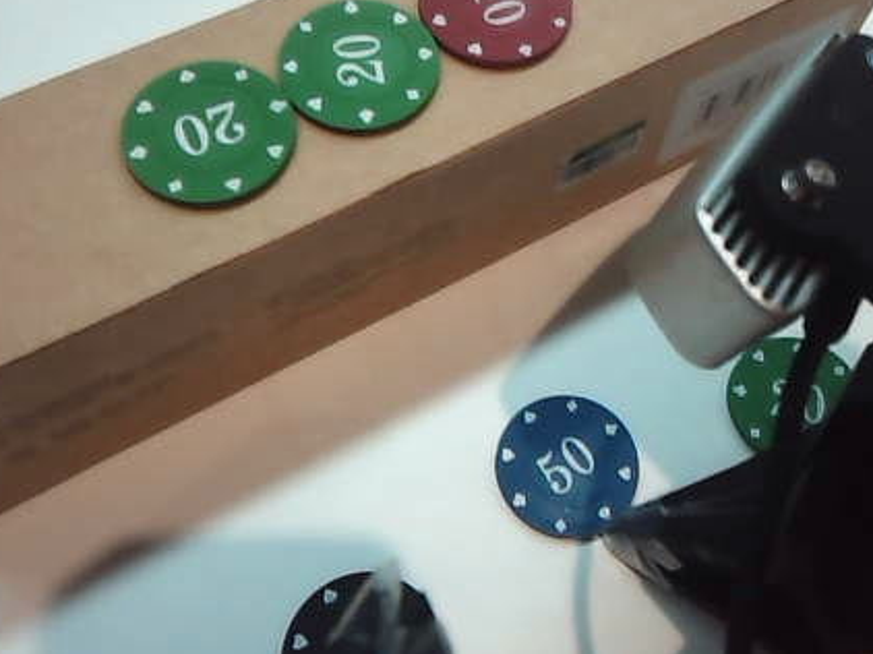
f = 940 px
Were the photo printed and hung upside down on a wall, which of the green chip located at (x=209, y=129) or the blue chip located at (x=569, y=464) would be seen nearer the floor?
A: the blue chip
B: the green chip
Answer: B: the green chip
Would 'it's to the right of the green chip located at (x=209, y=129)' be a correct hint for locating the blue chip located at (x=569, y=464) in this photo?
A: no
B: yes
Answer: B: yes
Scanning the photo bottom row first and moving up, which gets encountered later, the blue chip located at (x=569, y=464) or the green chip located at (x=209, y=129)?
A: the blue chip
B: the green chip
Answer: B: the green chip
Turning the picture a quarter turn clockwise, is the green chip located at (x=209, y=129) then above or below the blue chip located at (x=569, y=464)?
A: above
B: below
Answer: A: above
